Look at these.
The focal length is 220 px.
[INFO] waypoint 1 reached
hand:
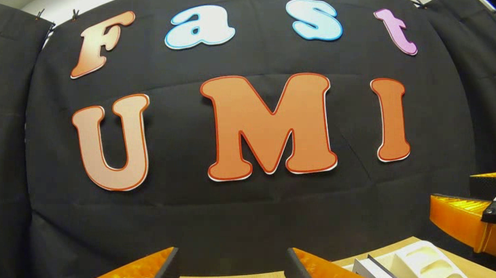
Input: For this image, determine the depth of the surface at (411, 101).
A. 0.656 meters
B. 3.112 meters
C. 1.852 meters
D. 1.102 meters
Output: A
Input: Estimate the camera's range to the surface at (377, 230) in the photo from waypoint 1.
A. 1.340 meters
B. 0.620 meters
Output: B
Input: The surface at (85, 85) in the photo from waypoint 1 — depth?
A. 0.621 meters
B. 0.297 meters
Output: A
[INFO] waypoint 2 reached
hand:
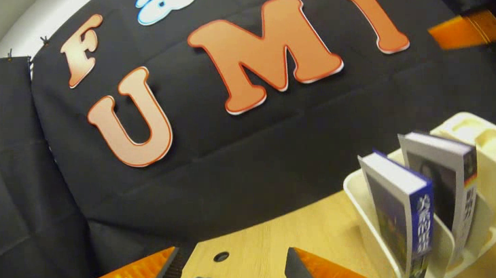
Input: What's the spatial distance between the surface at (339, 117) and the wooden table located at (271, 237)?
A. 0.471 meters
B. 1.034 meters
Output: A
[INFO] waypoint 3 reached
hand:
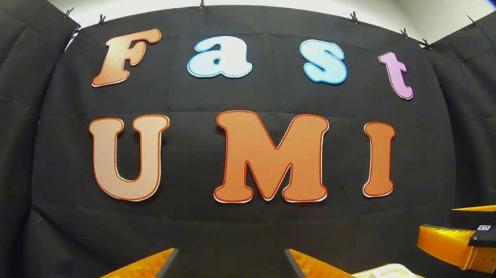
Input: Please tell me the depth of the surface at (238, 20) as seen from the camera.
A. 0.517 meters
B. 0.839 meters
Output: B
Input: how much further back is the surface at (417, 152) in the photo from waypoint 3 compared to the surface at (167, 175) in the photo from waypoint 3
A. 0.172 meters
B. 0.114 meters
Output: B
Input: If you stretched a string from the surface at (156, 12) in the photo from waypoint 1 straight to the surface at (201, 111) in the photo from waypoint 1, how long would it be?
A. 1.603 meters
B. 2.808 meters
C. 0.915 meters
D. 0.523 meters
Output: D
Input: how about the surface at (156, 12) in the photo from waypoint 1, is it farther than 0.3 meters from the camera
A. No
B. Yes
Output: B
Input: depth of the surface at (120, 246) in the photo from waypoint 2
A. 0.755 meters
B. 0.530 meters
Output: A
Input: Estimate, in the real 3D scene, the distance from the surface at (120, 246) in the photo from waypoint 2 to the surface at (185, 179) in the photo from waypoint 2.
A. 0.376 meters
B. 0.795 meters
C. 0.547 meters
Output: C
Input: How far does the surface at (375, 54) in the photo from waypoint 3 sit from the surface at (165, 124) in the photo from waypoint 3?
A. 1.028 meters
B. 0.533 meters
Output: A
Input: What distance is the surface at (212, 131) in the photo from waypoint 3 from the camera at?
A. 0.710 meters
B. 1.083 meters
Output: A
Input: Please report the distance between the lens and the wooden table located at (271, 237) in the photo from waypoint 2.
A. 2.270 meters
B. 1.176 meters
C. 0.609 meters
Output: C
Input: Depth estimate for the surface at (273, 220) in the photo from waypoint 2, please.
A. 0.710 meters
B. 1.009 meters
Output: A
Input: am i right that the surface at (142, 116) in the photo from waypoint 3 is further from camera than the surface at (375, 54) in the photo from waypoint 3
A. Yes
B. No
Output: B
